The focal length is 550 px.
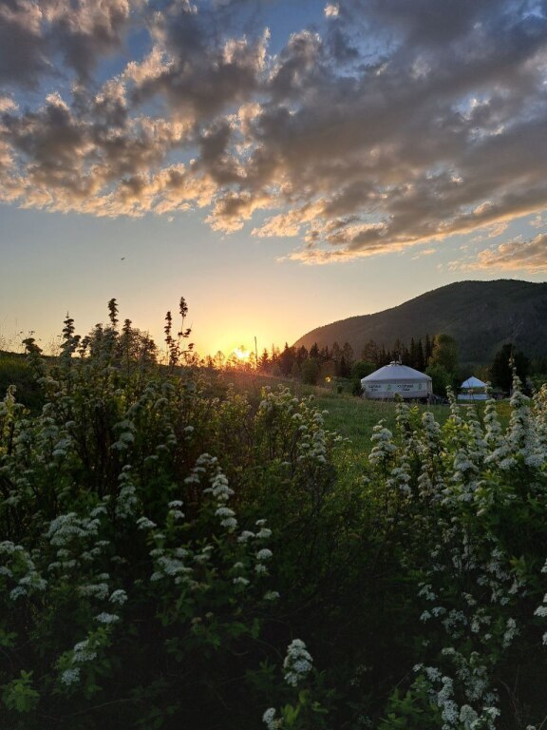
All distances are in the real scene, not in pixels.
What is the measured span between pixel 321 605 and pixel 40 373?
3.26m

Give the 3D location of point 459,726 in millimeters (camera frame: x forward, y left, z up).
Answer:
(3596, -1211, -2356)

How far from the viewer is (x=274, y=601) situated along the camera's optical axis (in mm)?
3982

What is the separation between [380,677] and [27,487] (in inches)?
136

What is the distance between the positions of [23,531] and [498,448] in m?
4.27

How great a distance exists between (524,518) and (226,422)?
10.7ft

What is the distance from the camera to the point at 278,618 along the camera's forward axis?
430 cm

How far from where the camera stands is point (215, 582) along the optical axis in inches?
142

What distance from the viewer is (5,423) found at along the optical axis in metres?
5.48

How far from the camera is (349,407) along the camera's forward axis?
25.4 meters

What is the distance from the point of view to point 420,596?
480 cm

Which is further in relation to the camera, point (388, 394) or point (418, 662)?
point (388, 394)

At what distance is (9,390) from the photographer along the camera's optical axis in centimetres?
549

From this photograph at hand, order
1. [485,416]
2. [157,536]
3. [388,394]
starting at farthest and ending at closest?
1. [388,394]
2. [485,416]
3. [157,536]

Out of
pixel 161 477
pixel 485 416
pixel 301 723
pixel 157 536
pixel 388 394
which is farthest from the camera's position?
pixel 388 394

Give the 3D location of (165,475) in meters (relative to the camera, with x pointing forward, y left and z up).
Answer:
(4.52, 0.88, -0.91)

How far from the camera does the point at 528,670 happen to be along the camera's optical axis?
4164 millimetres

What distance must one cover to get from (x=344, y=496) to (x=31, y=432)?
10.6 ft

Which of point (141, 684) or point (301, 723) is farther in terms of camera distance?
point (141, 684)

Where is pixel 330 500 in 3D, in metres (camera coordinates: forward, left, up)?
(5.54, -0.57, -1.36)

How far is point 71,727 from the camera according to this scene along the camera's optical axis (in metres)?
3.57

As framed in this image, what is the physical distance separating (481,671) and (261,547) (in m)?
1.86
